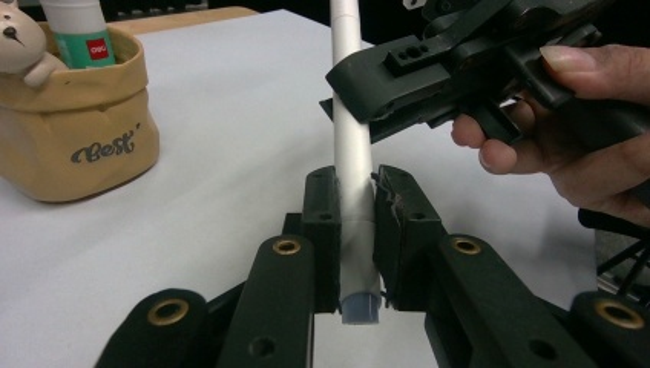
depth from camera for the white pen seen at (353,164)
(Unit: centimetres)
Roughly 9.7 centimetres from the viewpoint.
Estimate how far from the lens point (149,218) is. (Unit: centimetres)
Point (149,218) sits about 19.5 centimetres away.
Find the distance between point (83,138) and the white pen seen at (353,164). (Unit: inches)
Best guess: 6.1 inches.
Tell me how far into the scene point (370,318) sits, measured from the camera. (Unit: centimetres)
It's 7.9 centimetres away.
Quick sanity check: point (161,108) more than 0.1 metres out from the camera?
yes
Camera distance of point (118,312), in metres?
I'd estimate 0.152 metres.
